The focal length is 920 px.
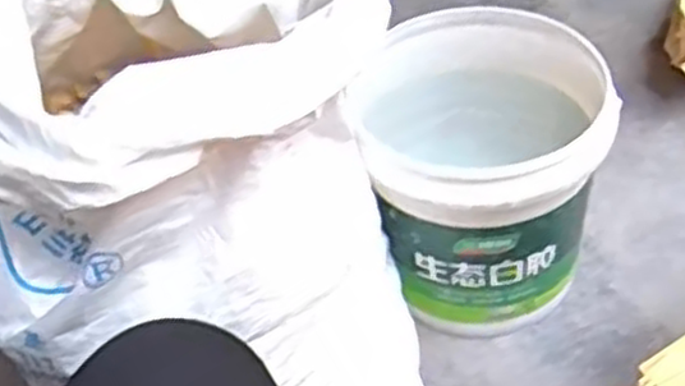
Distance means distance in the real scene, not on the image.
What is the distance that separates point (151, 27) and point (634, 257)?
61.5 cm

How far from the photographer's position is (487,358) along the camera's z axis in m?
0.986

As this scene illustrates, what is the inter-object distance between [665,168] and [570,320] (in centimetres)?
27.7

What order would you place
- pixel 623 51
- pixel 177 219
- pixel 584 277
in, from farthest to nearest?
pixel 623 51, pixel 584 277, pixel 177 219

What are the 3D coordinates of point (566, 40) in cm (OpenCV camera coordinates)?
(23.9, -16.3, 97.6)

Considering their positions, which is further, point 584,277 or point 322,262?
point 584,277

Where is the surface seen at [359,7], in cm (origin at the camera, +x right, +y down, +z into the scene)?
(1.1, -12.3, 61.0)

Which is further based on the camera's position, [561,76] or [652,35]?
[652,35]

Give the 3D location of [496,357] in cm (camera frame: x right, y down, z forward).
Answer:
(16.6, 17.7, 98.8)

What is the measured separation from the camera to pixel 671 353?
0.457 meters

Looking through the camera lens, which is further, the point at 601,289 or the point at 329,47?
the point at 601,289

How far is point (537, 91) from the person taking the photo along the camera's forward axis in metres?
1.026

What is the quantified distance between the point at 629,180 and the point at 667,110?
15.1 centimetres

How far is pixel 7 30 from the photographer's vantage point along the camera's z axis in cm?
66.7

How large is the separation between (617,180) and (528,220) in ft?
1.072

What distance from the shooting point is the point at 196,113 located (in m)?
0.545

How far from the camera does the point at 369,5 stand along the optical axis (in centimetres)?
62.0

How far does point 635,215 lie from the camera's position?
1108mm

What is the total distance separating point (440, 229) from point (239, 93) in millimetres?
380

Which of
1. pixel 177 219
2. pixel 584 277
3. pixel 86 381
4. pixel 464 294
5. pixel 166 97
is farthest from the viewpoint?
pixel 584 277

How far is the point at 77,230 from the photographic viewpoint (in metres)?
0.683

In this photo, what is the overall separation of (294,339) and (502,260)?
256mm

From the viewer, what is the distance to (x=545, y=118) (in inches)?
41.19
